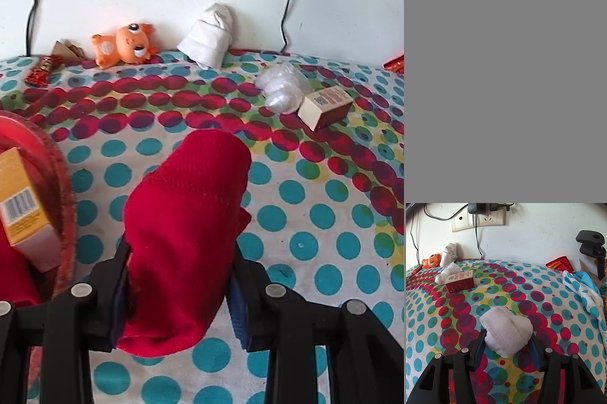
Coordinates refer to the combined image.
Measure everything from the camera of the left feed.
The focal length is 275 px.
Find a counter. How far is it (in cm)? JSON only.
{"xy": [317, 214], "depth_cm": 20.7}
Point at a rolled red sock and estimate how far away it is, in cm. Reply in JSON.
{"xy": [187, 227], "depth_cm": 8.9}
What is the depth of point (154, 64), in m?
0.356
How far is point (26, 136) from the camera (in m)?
0.240
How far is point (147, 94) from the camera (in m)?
0.314
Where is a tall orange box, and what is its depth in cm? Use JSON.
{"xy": [21, 204], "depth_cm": 16.0}
